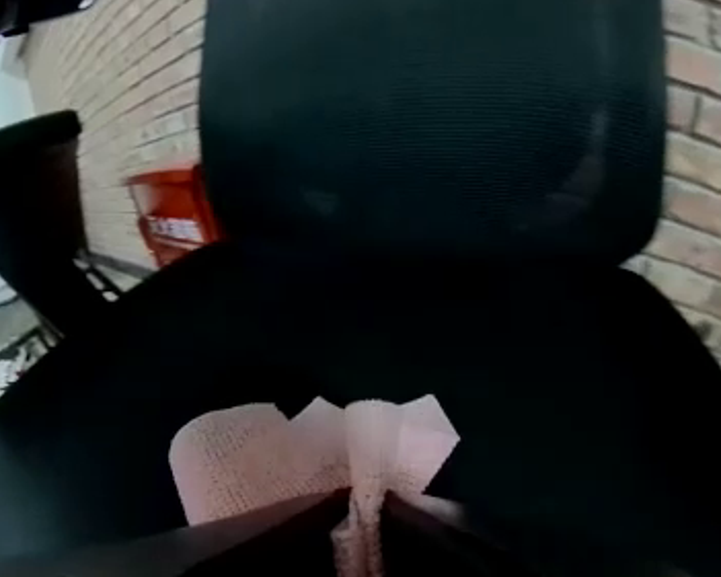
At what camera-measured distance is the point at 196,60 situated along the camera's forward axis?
1.934ft

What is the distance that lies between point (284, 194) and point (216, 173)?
84 millimetres

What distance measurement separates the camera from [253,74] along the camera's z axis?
0.253 metres

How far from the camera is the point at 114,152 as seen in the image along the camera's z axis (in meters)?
0.986

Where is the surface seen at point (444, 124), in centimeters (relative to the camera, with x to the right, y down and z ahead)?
(6.8, -13.6, 23.9)

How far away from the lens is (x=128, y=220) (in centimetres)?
119.4

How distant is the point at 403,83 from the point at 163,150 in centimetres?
88.1

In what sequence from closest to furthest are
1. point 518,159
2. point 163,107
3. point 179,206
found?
1. point 518,159
2. point 179,206
3. point 163,107

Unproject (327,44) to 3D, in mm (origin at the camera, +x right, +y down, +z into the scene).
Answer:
(-27, -205, 228)

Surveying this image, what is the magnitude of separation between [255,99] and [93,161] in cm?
148.5

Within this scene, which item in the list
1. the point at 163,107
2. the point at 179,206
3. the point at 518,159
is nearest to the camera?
the point at 518,159

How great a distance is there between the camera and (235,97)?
0.873ft

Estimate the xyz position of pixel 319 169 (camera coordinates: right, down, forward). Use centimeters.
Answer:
(-3.8, -11.2, 28.3)

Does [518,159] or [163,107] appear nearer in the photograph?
[518,159]

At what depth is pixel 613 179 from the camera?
218 mm

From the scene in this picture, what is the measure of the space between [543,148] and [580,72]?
0.231ft

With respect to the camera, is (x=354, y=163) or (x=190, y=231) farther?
(x=190, y=231)

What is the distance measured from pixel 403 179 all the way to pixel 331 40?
0.134 m

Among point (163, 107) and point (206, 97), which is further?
point (163, 107)

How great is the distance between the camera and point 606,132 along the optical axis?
207 millimetres

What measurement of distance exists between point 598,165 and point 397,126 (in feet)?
0.568

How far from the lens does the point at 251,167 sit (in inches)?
11.79

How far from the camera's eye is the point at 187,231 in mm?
535
